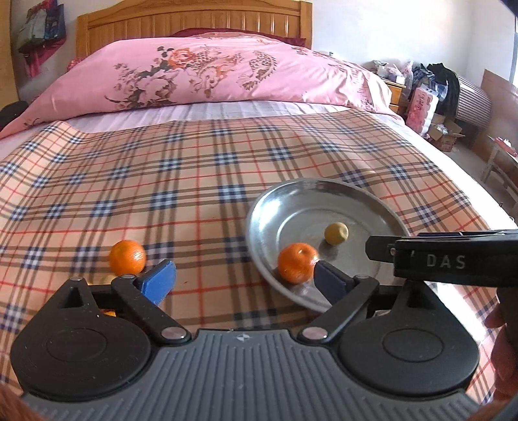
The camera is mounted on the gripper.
Operator: Grasp planning: width of the small yellow fruit at (336,233)?
Robot: Maybe 3 cm.
Operator: Tell me how far into the scene the orange mandarin at (298,263) sits, measured from the camera.
Robot: Around 22 cm.
Operator: Which of these two is further from the camera: the pink quilt at (207,67), the small yellow fruit at (336,233)?
Robot: My answer is the pink quilt.
